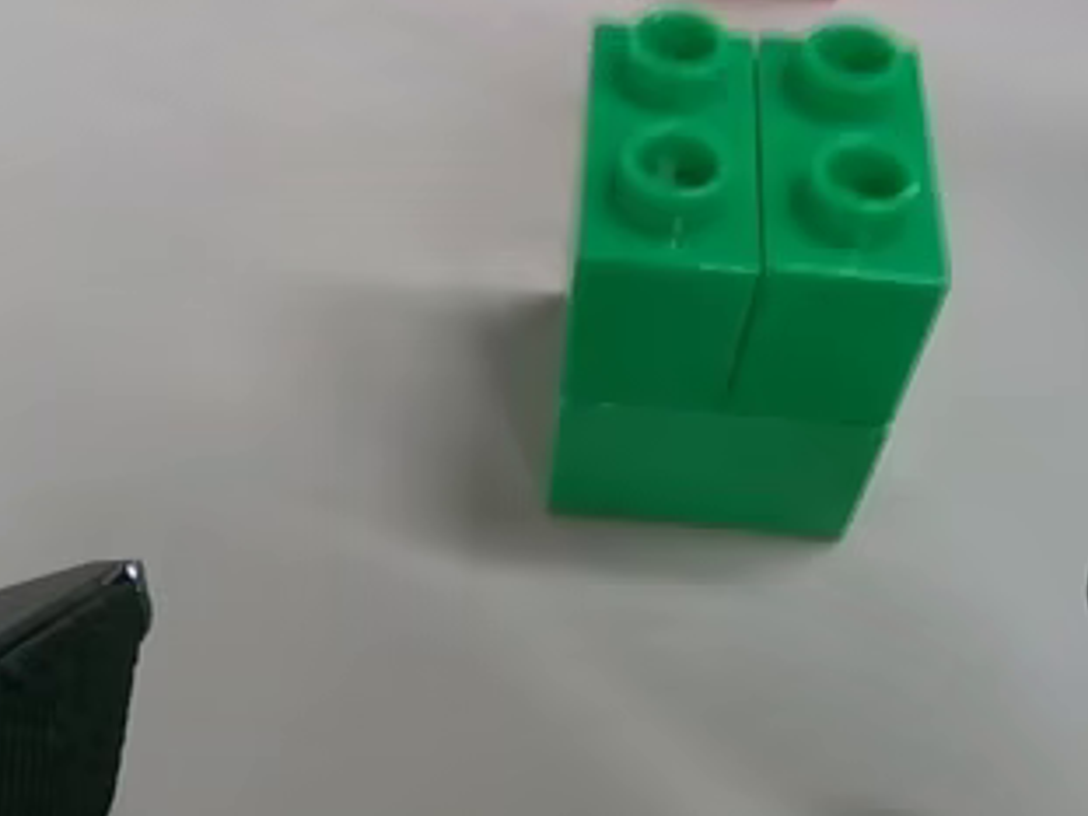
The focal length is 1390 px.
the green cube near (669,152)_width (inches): 0.6
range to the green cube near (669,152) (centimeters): 12.2
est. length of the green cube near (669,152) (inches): 1.5
